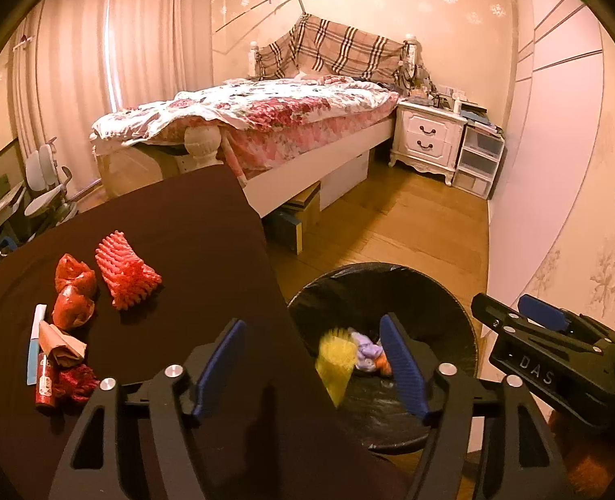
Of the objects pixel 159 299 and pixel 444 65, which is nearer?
pixel 159 299

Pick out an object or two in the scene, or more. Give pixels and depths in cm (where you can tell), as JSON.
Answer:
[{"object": "black-lined trash bin", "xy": [439, 286], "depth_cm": 33.1}, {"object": "red foam net", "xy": [127, 271]}, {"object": "brown paper scrap", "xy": [60, 342]}, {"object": "blue-white strip", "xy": [34, 344]}, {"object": "bed", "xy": [268, 119], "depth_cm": 66.1}, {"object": "dark table", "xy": [167, 237], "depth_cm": 23.6}]

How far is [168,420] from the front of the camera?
0.046 m

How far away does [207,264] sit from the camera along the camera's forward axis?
20.4 cm

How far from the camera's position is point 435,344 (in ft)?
1.096

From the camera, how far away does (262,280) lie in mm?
188

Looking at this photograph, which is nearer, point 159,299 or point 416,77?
point 159,299

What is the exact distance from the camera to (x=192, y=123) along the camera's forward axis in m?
0.472

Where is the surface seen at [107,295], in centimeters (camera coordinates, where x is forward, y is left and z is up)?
(17.5, 18.9, -4.1)

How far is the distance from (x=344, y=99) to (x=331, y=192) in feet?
1.645

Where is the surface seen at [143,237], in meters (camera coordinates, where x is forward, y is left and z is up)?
(0.238, 0.186, 0.016)

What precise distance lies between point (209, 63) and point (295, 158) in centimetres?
282.1

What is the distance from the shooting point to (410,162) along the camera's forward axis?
1731mm

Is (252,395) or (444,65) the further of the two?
(444,65)

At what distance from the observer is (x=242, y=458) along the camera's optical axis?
9.3 centimetres

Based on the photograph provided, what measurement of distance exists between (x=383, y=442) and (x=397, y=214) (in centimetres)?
127.8

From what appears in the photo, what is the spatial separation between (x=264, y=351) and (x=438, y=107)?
207.9 cm

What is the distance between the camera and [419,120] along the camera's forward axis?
149.6cm
